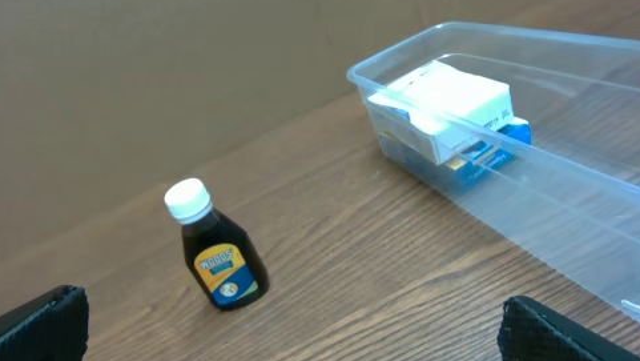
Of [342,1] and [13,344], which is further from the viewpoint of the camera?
[342,1]

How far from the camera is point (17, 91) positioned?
19.26 inches

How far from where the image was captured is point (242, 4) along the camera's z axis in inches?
21.18

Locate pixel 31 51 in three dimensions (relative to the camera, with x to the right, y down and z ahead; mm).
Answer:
(-339, -151, 476)

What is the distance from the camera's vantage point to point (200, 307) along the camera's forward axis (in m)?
0.369

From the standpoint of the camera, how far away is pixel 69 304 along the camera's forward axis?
0.284ft

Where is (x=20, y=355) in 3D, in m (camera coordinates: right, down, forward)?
(-0.051, 0.030, 0.072)

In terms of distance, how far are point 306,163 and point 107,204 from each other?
296 millimetres

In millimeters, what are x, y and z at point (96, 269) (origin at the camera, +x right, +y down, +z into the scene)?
(-251, 100, 473)

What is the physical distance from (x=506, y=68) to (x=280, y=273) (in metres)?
0.266

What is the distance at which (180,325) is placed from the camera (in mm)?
358

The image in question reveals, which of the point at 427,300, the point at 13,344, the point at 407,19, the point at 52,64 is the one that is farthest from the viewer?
the point at 407,19

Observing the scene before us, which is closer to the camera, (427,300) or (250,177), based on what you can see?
(427,300)

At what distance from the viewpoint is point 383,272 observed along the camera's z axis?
33.5 cm

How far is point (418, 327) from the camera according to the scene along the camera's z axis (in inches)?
11.30

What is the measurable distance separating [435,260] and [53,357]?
11.07 inches

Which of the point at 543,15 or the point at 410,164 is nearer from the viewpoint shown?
the point at 410,164

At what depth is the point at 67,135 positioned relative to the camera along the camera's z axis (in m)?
0.531

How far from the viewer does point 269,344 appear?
314 mm

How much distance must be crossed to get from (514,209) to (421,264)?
0.077m

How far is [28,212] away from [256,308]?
0.403m

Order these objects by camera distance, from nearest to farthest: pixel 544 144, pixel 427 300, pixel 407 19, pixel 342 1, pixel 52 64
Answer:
pixel 427 300 < pixel 544 144 < pixel 52 64 < pixel 342 1 < pixel 407 19

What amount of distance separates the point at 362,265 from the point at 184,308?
16.0 cm
